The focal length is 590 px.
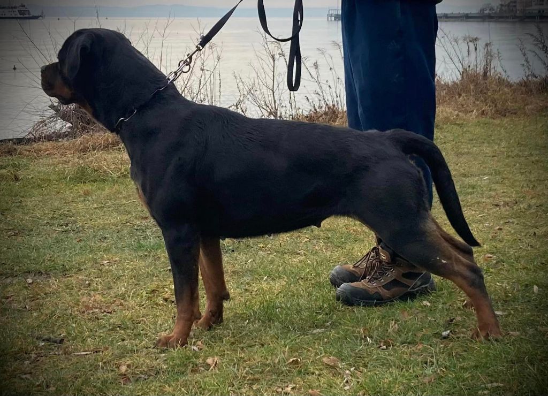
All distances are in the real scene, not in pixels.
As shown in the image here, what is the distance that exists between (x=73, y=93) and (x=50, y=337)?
1.43m

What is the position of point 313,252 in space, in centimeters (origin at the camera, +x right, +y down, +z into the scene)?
(33, 45, 491)

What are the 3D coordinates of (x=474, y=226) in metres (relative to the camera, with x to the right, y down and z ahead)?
(1.79, 0.25, 5.29)

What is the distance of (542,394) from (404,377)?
60 cm

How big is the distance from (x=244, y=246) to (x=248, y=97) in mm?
4922

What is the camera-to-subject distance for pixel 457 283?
10.3 ft

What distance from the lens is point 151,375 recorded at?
9.90 feet

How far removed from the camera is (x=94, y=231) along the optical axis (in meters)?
5.58

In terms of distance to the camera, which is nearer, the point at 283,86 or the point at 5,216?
the point at 5,216

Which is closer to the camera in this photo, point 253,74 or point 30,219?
point 30,219

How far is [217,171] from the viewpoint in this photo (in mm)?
3262

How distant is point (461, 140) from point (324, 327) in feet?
19.8

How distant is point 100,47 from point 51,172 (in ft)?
14.6

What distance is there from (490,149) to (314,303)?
5290 millimetres

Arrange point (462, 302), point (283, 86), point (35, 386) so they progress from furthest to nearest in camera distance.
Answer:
point (283, 86), point (462, 302), point (35, 386)

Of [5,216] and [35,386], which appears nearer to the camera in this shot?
[35,386]

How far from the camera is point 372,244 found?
16.4 ft

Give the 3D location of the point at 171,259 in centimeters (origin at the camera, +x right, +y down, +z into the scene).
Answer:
(-57, 34, 330)

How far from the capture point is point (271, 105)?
9.45 m

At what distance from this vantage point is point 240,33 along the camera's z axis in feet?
96.1

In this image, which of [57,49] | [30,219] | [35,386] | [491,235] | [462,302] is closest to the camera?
[35,386]

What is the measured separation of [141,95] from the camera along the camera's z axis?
3381 mm

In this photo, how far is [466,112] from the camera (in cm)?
1055
